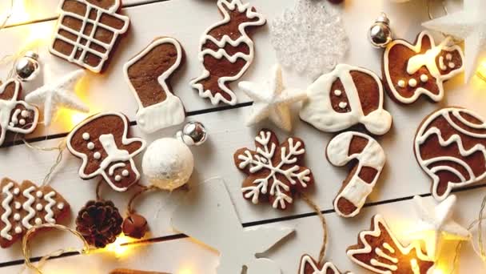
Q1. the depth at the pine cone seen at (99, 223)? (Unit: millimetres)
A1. about 686 mm

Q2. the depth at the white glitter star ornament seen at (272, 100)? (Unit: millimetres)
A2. about 676 mm

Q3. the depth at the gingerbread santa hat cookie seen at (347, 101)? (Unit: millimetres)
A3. about 693 mm

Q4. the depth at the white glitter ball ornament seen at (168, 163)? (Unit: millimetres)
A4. about 654 mm

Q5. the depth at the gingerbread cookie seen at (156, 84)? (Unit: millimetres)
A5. about 701 mm

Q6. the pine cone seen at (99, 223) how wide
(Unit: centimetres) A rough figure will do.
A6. about 4 cm

